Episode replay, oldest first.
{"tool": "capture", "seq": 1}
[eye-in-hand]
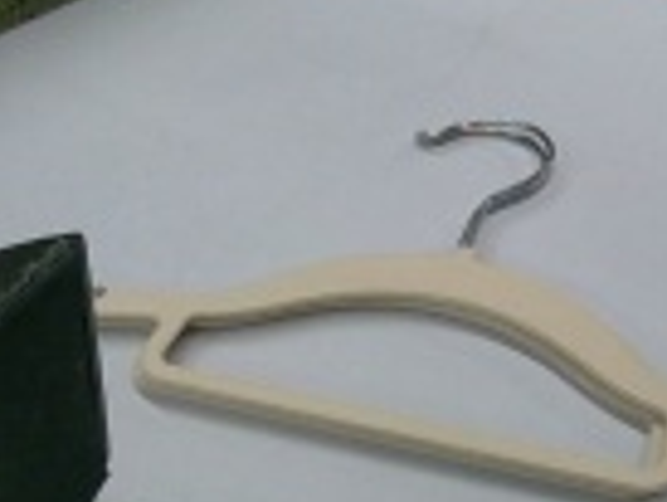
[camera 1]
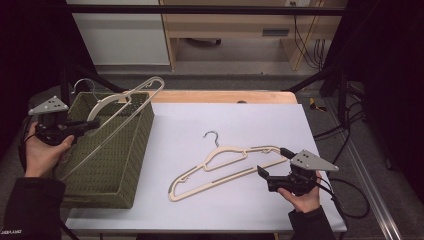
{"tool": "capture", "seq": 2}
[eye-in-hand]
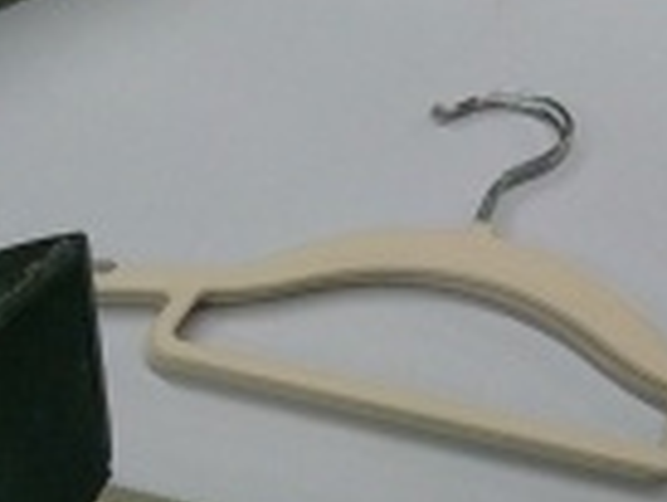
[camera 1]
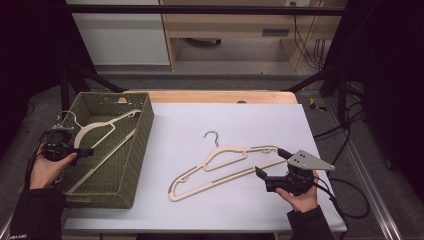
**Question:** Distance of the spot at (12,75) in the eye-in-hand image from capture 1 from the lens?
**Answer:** 0.452 m

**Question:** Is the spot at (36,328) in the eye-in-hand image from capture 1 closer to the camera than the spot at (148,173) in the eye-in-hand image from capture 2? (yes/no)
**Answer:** Yes

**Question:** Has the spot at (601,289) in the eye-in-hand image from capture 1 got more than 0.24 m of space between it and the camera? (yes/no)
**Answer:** Yes

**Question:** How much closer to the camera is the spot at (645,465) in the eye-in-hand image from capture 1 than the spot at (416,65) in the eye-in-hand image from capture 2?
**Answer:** 0.141 m

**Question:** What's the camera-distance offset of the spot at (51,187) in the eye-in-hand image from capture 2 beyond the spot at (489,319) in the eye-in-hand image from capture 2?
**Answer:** 0.069 m

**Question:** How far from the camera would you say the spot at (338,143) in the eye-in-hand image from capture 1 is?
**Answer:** 0.394 m

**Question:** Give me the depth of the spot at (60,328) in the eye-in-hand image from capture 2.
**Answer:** 0.090 m

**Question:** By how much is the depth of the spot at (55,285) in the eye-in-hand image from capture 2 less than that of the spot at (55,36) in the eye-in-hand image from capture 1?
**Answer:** 0.387 m

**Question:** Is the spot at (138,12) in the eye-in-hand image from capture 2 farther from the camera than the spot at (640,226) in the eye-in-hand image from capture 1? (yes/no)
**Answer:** Yes

